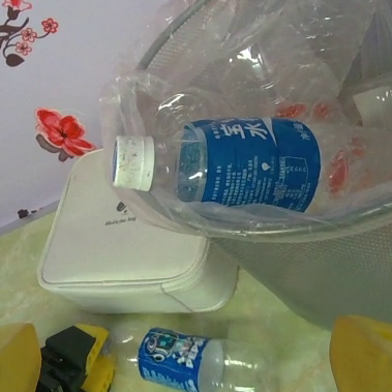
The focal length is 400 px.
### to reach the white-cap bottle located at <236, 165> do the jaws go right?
Yes

